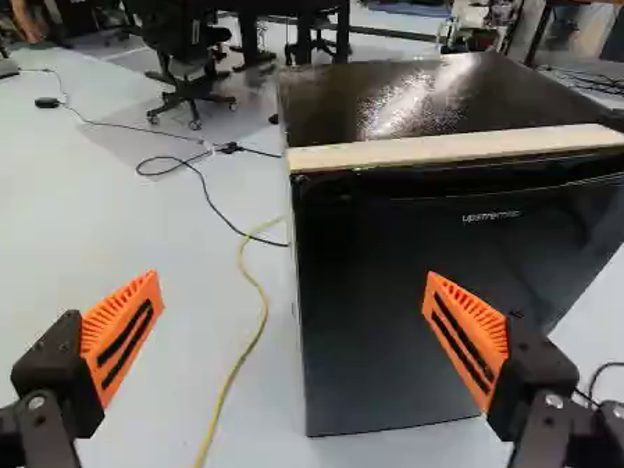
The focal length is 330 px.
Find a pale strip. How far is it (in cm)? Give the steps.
Location: (587, 135)
Opposite edges: (288, 161), (623, 133)
Size in pixels = √((623 - 288)² + (161 - 133)²) = 336 px
Real size ≈ 41.5 cm
Depth = focal length × real size / size in pixels = 330 × 41.5 / 336 = 40.8 cm
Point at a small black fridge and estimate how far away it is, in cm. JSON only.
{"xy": [466, 168], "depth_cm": 36.9}
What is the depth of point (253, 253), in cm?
136.1
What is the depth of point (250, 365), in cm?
99.6
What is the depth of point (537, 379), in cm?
10.6
